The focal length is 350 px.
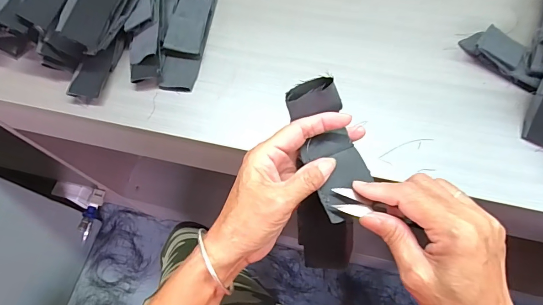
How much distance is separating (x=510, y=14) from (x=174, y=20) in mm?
451

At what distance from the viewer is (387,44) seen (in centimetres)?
49.1

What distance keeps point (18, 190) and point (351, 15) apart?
33.73 inches

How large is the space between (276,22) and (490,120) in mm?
309

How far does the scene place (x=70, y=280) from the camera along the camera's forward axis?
1.05 meters

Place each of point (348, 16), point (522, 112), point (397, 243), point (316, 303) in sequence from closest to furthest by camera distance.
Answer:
point (397, 243) → point (522, 112) → point (348, 16) → point (316, 303)

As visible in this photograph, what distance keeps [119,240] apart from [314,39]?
37.54 inches

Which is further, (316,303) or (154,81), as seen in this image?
(316,303)

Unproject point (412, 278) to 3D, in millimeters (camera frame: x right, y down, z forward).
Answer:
(95, 85, 235)

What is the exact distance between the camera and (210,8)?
493mm

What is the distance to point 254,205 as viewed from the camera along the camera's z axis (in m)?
0.25

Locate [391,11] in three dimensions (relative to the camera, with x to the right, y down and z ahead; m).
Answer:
(0.170, -0.201, 0.496)

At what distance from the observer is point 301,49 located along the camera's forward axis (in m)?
0.50

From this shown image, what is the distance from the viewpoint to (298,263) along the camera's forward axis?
3.495ft

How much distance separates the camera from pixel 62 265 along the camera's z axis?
1.02 m

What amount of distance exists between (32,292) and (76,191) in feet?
0.94

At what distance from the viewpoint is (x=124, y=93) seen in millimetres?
453

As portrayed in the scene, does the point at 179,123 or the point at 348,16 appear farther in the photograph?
the point at 348,16

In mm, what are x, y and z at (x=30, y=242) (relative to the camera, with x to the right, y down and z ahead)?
(-630, 236, 911)

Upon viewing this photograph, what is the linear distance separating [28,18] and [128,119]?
16.5 cm

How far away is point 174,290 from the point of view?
0.26 metres

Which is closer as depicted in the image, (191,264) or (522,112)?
(191,264)

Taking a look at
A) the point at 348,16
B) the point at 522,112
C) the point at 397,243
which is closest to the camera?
the point at 397,243
